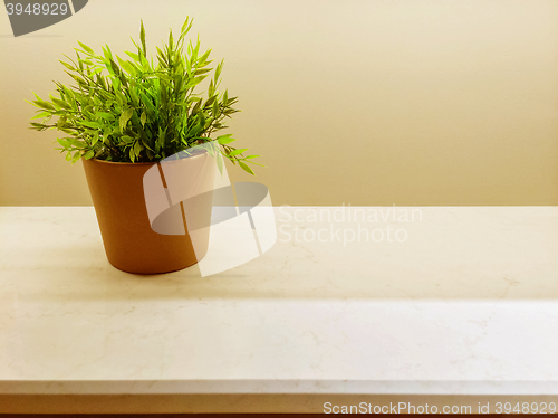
Query: For a 500 millimeters opening, is the potted plant @ x=140, y=136 narrow enough?
1) Yes
2) No
Result: 1
Query: Estimate the physical length of the pot rim from the picture.
1) 45 millimeters
2) 27 millimeters
3) 75 millimeters
4) 123 millimeters
Result: 4
Query: Let me know whether the terracotta pot @ x=135, y=219 exceeds 74 millimeters in width.
1) No
2) Yes
Result: 2
